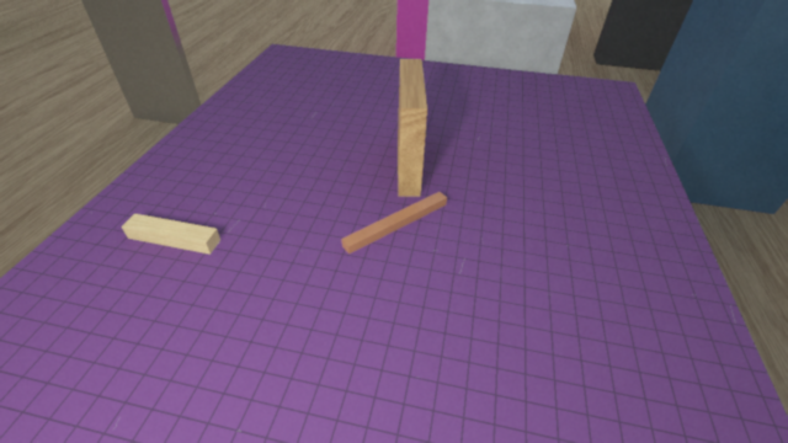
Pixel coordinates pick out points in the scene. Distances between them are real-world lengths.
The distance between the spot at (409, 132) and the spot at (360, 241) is 11.3 centimetres.
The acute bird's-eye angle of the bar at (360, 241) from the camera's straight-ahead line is 52 degrees.
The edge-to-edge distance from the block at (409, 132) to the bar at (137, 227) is 18.2 centimetres.
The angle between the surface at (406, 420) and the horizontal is 0 degrees.
